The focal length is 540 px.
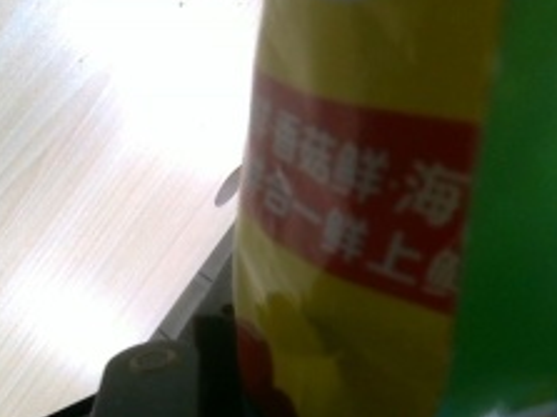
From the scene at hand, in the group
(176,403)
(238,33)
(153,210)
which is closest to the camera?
(176,403)

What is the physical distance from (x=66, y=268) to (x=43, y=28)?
0.600 ft

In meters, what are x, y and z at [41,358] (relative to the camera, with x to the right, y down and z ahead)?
(-0.171, 0.110, 0.423)

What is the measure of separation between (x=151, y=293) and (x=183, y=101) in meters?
0.251

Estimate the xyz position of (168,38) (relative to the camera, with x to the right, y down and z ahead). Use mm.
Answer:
(-56, -89, 300)

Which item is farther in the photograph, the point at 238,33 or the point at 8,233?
the point at 238,33

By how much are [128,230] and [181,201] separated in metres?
0.061

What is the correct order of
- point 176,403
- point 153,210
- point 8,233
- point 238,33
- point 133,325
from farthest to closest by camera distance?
1. point 133,325
2. point 153,210
3. point 238,33
4. point 8,233
5. point 176,403

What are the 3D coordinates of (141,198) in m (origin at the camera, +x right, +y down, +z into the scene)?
(-0.093, -0.007, 0.396)

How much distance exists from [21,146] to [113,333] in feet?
1.005

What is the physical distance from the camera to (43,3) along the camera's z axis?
0.717 feet

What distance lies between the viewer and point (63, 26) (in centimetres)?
23.4

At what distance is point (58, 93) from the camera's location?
25.6 centimetres

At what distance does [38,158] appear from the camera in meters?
0.274

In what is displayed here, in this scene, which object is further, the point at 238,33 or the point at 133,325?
the point at 133,325

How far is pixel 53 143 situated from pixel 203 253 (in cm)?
34.6

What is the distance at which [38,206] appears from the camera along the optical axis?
0.979ft

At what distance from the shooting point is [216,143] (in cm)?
44.5

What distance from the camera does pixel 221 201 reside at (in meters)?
0.549

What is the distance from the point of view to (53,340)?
0.423 m

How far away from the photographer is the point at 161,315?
0.621 metres

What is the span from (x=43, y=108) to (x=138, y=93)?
6.3 centimetres

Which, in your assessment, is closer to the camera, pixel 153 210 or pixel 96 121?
pixel 96 121
